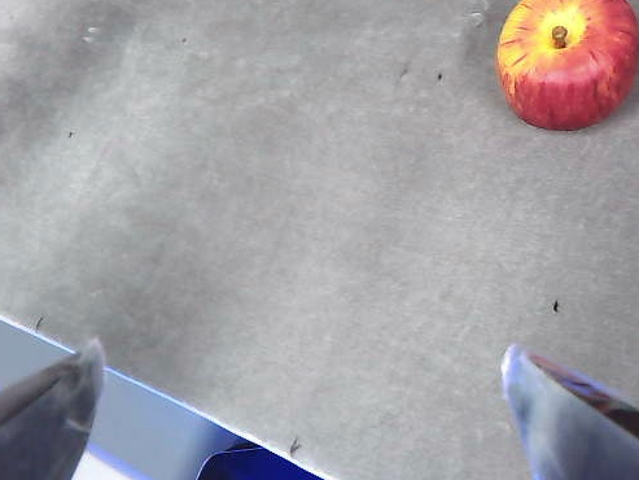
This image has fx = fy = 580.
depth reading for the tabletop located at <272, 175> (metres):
0.397
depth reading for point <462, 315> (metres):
0.325
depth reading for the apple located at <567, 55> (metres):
0.292
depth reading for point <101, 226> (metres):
0.433
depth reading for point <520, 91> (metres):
0.308
